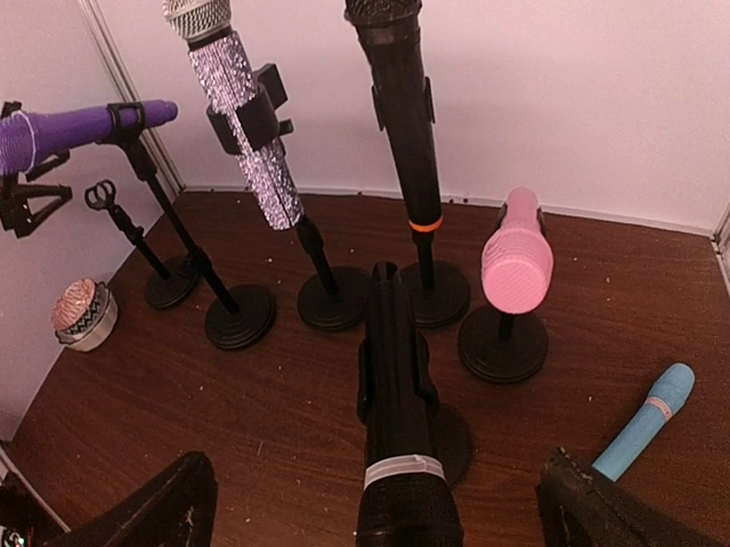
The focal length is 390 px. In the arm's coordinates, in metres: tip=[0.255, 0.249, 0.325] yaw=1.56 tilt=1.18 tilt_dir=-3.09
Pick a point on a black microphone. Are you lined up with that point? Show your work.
Black microphone: at (406, 504)
Going straight down, the gripper lands at: (401, 507)
Offset right in the image ≈ 0.002 m
Offset up in the image ≈ 0.002 m
Image right, in the arm's axes = (cos(yaw), sin(yaw)) = (cos(1.56), sin(1.56)) = (0.011, 1.000)
Image up, in the arm's axes = (-sin(yaw), cos(yaw)) = (-1.000, 0.011)
Move = offset right × image right + offset up × image up = 0.002 × (0.011, 1.000) + 0.002 × (-1.000, 0.011) = (-0.002, 0.002) m
Target = tip + move = (0.255, 0.249) + (-0.002, 0.002) = (0.253, 0.251) m
Length of the move = √((-0.002)² + 0.002²) = 0.003 m
Lined up (within 0.02 m)? 0.003 < 0.02, so yes
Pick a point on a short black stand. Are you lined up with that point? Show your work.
Short black stand: at (503, 347)
Going straight down, the gripper lands at: (401, 507)
Offset right in the image ≈ 0.102 m
Offset up in the image ≈ 0.208 m
Image right, in the arm's axes = (cos(yaw), sin(yaw)) = (cos(1.56), sin(1.56)) = (0.011, 1.000)
Image up, in the arm's axes = (-sin(yaw), cos(yaw)) = (-1.000, 0.011)
Move = offset right × image right + offset up × image up = 0.102 × (0.011, 1.000) + 0.208 × (-1.000, 0.011) = (-0.207, 0.104) m
Target = tip + move = (0.255, 0.249) + (-0.207, 0.104) = (0.048, 0.353) m
Length of the move = √((-0.207)² + 0.104²) = 0.232 m
Lined up (within 0.02 m)? 0.232 ≥ 0.02, so no
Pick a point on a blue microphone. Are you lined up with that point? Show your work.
Blue microphone: at (670, 392)
Going straight down, the gripper lands at: (401, 507)
Offset right in the image ≈ 0.279 m
Offset up in the image ≈ 0.100 m
Image right, in the arm's axes = (cos(yaw), sin(yaw)) = (cos(1.56), sin(1.56)) = (0.011, 1.000)
Image up, in the arm's axes = (-sin(yaw), cos(yaw)) = (-1.000, 0.011)
Move = offset right × image right + offset up × image up = 0.279 × (0.011, 1.000) + 0.100 × (-1.000, 0.011) = (-0.097, 0.280) m
Target = tip + move = (0.255, 0.249) + (-0.097, 0.280) = (0.158, 0.529) m
Length of the move = √((-0.097)² + 0.280²) = 0.296 m
Lined up (within 0.02 m)? 0.296 ≥ 0.02, so no
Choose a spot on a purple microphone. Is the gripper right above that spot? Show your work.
Purple microphone: at (80, 125)
Going straight down, the gripper lands at: (401, 507)
Offset right in the image ≈ -0.235 m
Offset up in the image ≈ 0.234 m
Image right, in the arm's axes = (cos(yaw), sin(yaw)) = (cos(1.56), sin(1.56)) = (0.011, 1.000)
Image up, in the arm's axes = (-sin(yaw), cos(yaw)) = (-1.000, 0.011)
Move = offset right × image right + offset up × image up = -0.235 × (0.011, 1.000) + 0.234 × (-1.000, 0.011) = (-0.237, -0.232) m
Target = tip + move = (0.255, 0.249) + (-0.237, -0.232) = (0.018, 0.017) m
Length of the move = √((-0.237)² + (-0.232)²) = 0.332 m
Lined up (within 0.02 m)? 0.332 ≥ 0.02, so no
